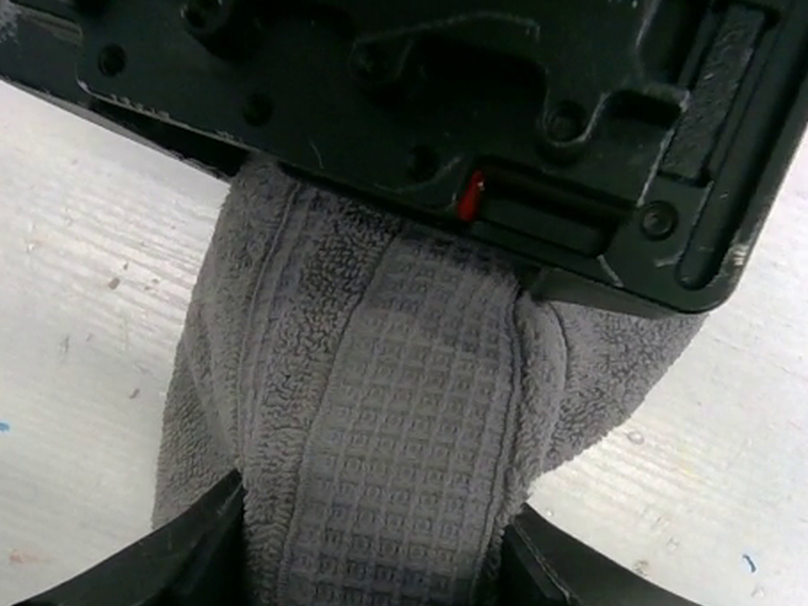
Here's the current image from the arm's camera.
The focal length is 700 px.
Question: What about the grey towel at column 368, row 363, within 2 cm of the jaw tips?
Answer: No.

